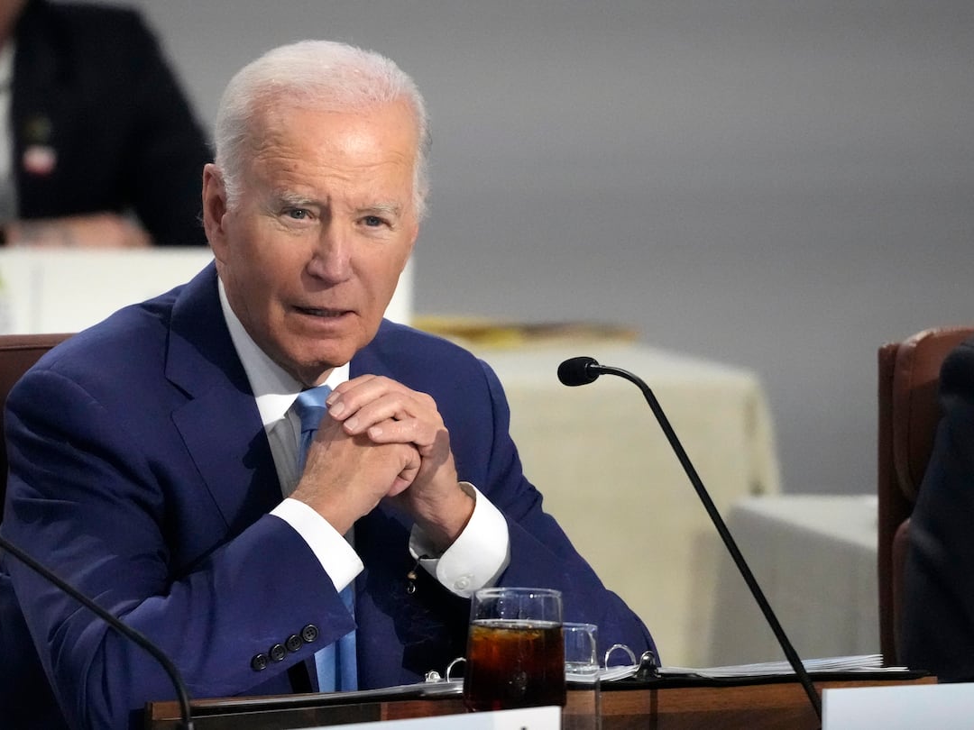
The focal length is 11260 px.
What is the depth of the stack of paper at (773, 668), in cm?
813.7
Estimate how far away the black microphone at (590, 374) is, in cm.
820.1
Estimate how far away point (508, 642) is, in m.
8.03
